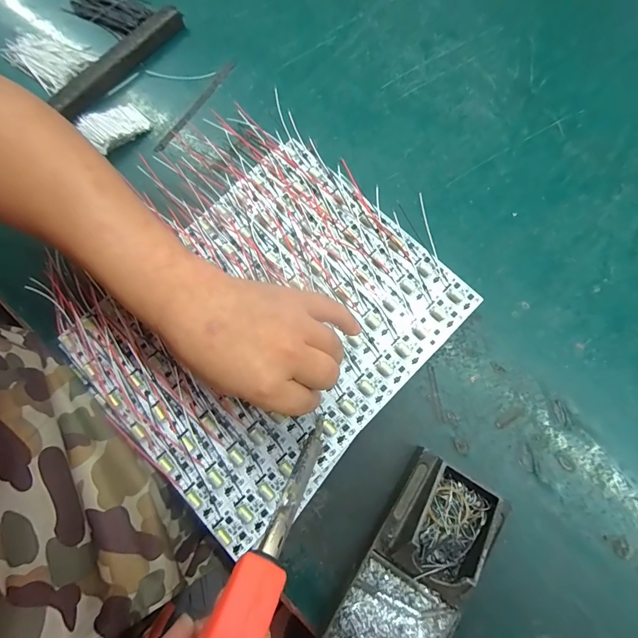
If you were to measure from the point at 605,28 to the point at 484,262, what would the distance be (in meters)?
0.35

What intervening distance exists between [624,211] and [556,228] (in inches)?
2.78

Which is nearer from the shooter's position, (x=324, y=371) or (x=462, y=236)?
(x=324, y=371)

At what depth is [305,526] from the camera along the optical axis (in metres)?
0.30

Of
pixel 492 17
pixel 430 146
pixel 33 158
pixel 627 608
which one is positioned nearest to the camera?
pixel 33 158

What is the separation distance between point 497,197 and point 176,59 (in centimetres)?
39.8

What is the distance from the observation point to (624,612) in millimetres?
273

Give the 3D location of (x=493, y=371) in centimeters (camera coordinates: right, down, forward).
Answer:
(15.5, 4.7, 32.0)

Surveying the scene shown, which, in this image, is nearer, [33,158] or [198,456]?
[33,158]

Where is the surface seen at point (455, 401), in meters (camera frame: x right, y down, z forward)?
(0.119, 0.072, 0.315)

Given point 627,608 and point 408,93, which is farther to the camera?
point 408,93

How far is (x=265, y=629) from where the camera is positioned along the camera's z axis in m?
0.18

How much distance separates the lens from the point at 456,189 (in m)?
0.37

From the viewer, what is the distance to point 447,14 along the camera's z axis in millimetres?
434

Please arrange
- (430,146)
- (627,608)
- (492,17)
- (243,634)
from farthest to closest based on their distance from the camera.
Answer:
(492,17)
(430,146)
(627,608)
(243,634)

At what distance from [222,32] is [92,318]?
0.38 metres

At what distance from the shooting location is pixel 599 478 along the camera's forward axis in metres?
0.29

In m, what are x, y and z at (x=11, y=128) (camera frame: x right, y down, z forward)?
(-0.193, -0.119, 0.227)

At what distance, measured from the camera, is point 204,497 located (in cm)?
28.5

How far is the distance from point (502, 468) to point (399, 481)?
8.5 cm

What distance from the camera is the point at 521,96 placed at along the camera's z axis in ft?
1.31

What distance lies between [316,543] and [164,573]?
11.6 cm

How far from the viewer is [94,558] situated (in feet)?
0.82
